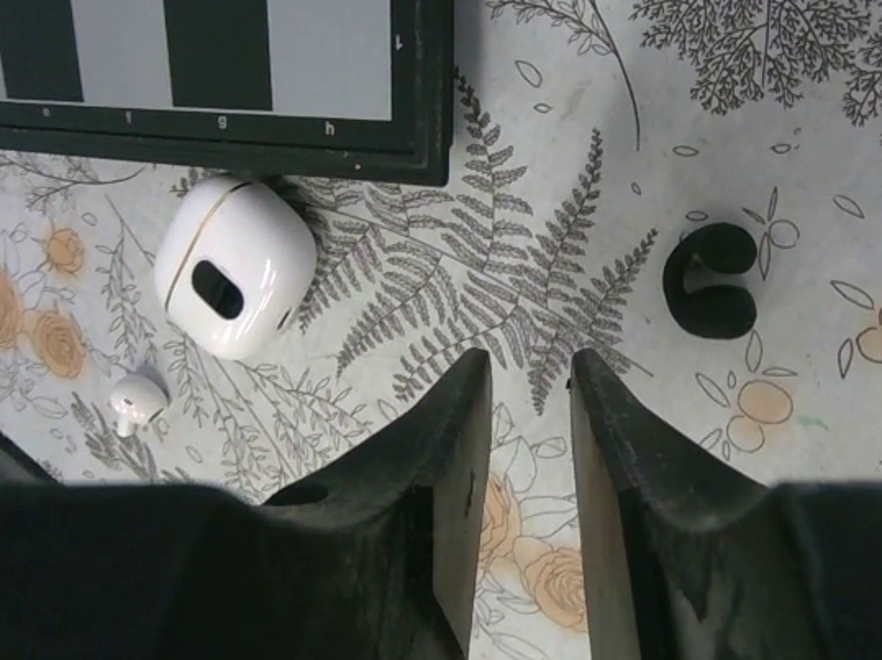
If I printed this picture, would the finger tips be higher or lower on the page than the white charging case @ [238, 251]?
lower
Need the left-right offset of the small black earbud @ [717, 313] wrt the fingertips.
right by 4.3 centimetres
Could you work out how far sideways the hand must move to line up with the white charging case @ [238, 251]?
left by 8.1 centimetres
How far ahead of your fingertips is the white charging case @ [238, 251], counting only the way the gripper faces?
5.0 centimetres
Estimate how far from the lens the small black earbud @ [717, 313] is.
16.3 centimetres
